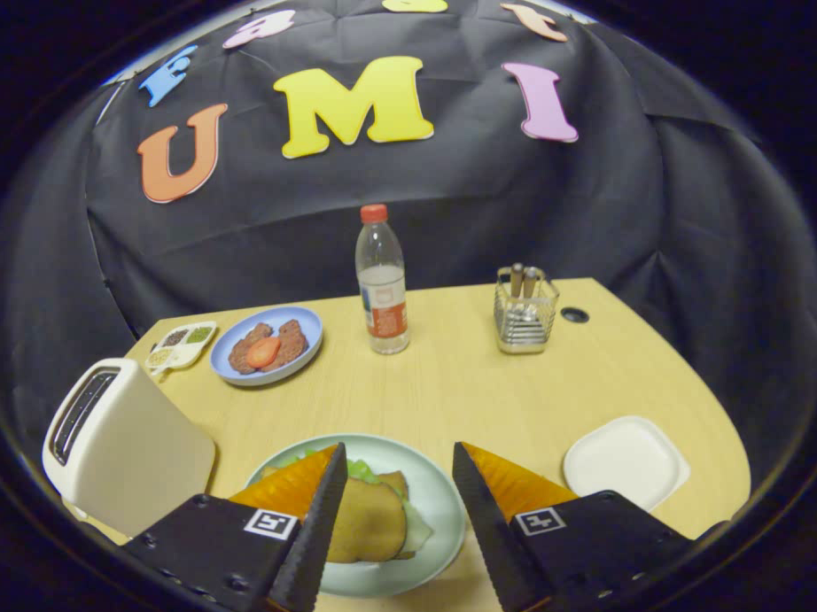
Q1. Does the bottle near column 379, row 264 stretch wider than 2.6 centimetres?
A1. yep

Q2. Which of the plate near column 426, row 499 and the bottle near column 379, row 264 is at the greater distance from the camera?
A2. the bottle

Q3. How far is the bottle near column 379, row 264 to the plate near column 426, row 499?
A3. 12.0 inches

